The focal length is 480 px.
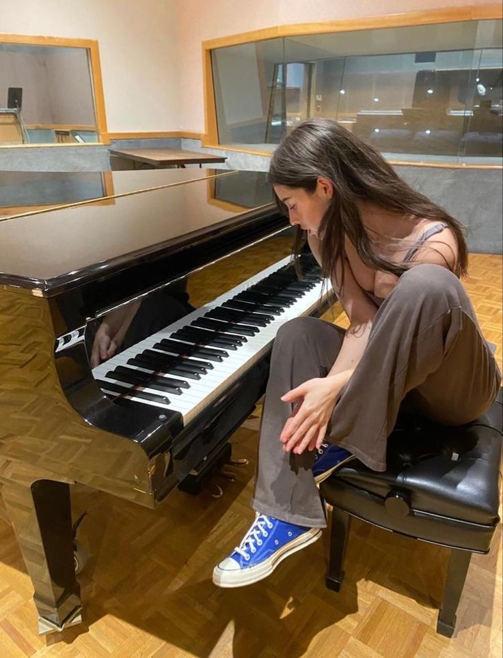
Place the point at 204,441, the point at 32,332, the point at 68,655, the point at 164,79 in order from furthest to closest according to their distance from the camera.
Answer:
the point at 164,79 → the point at 68,655 → the point at 204,441 → the point at 32,332

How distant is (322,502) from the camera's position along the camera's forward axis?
44.4 inches

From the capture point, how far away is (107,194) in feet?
5.46

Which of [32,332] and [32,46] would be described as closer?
[32,332]

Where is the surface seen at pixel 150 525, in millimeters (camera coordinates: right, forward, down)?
(-320, 1535, 624)

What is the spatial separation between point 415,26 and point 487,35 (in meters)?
0.60

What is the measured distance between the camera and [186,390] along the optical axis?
0.95m

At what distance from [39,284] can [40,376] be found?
166 millimetres

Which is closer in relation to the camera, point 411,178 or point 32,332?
point 32,332

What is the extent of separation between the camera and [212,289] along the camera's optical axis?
122 cm

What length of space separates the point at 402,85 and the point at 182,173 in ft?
11.8

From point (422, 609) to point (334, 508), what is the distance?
1.30 ft

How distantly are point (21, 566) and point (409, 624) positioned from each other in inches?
42.2

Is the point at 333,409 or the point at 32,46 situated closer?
the point at 333,409

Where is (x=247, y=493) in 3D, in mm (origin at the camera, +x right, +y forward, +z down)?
(-13, 1673, 569)

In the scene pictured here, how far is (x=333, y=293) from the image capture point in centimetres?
159

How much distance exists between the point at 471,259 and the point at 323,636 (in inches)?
151

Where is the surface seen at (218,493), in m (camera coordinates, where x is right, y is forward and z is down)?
(-0.11, 1.64, 0.56)

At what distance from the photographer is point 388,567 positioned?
1.39m

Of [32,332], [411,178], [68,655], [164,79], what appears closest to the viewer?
[32,332]

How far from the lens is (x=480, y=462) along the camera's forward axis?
3.38 feet

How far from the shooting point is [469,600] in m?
1.29

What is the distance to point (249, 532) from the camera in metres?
1.10
